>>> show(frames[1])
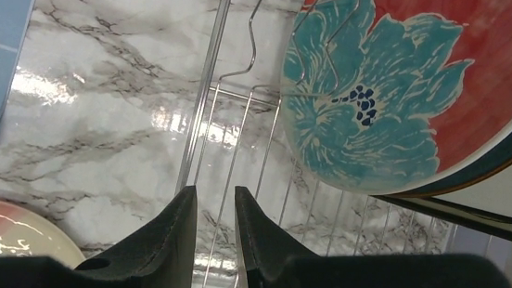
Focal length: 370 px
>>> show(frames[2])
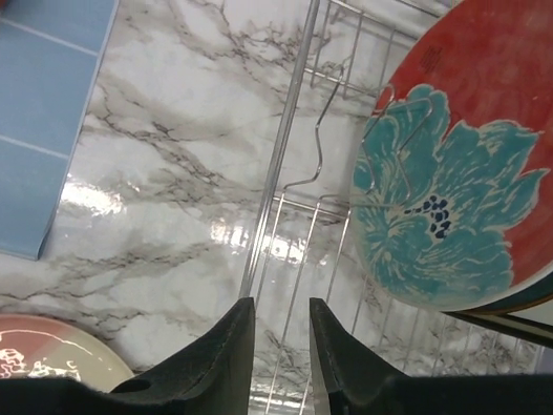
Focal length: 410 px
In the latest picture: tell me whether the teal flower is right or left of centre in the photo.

right

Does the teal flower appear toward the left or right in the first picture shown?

right

